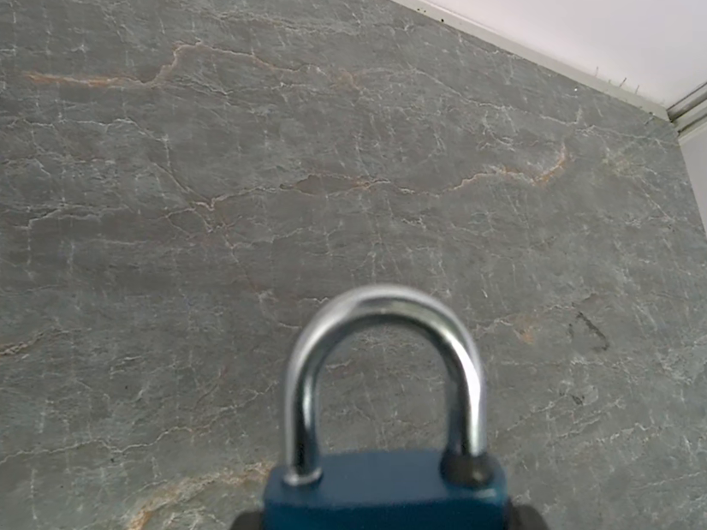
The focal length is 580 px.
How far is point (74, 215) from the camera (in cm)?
34.5
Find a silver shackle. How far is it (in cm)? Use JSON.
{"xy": [377, 303], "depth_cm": 8.6}
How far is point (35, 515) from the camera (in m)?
0.28
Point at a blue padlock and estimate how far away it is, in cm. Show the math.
Pixel: (383, 524)
Edges: (264, 503), (505, 503)
Size in the image = 505 − 264 = 241 px
Physical size ≈ 3.5 cm
Distance = focal length × physical size / size in the image = 580 × 3.5 / 241 = 8.4 cm
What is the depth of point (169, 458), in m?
0.32
